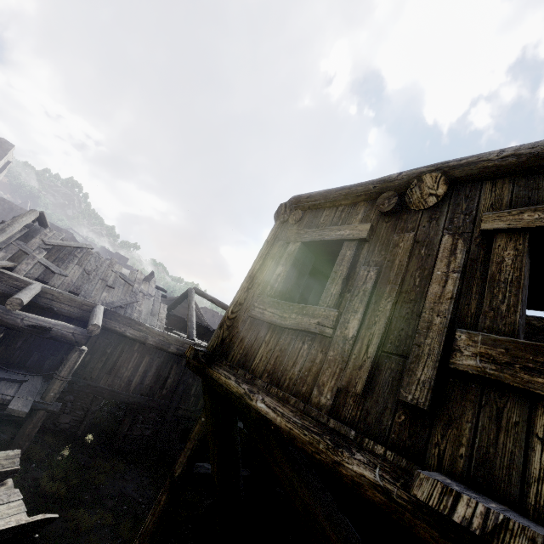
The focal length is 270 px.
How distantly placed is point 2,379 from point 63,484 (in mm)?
3824

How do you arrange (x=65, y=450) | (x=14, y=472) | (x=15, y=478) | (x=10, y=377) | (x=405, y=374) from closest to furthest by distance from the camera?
1. (x=405, y=374)
2. (x=14, y=472)
3. (x=15, y=478)
4. (x=10, y=377)
5. (x=65, y=450)

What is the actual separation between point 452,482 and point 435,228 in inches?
81.8

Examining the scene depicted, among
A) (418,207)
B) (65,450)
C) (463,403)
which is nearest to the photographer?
(463,403)

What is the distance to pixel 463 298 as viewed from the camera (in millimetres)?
2182

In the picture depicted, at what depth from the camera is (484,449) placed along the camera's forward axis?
1.65 meters

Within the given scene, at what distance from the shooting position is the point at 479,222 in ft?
8.02

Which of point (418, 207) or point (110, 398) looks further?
point (110, 398)

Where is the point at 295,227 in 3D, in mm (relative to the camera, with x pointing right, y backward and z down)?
(362, -4215, -691)

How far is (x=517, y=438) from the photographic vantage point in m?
1.60

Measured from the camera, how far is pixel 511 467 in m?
1.55

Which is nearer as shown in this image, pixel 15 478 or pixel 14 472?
pixel 14 472

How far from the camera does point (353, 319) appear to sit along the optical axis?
8.73 feet

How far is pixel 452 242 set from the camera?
248cm

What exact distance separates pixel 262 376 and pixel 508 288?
7.74ft

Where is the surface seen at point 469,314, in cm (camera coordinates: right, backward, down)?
(152, -209, 33)

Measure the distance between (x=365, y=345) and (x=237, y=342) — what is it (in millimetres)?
1774

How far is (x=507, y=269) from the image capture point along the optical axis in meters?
2.07

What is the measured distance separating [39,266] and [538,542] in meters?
15.4

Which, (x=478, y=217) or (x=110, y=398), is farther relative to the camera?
(x=110, y=398)

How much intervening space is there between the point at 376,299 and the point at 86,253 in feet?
52.7

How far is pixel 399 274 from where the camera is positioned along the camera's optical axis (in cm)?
263

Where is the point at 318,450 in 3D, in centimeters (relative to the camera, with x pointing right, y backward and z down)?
(37, -215, 141)
